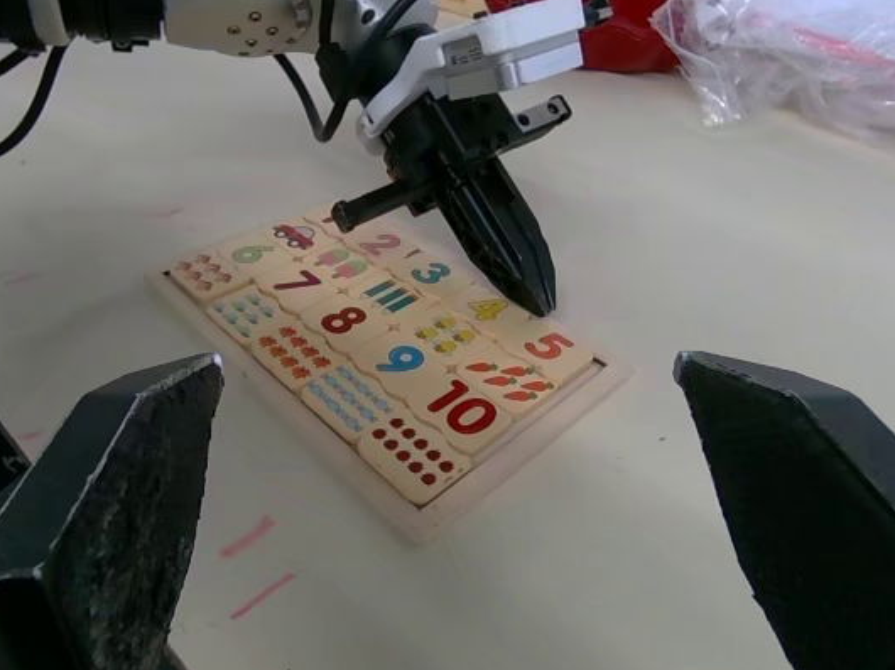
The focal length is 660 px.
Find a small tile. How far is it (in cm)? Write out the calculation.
Location: (407, 451)
Endpoints: (381, 425), (446, 487)
Span in the image = sqrt((446 - 381)^2 + (487 - 425)^2) = 90 px
Physical span: about 3.5 cm
Depth = focal length * physical span / span in the image = 660 * 3.5 / 90 = 25.7 cm
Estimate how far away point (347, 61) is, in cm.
28.5
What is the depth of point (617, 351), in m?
0.292
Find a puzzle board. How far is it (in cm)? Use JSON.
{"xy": [429, 387], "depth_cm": 27.1}
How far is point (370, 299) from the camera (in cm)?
31.4
